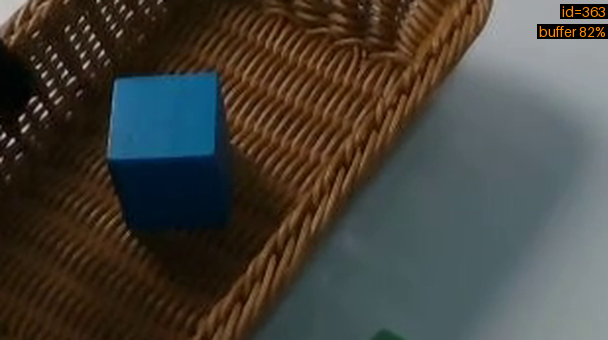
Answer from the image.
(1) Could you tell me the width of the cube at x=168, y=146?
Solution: About 0.052 m.
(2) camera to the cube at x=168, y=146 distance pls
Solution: About 0.530 m.
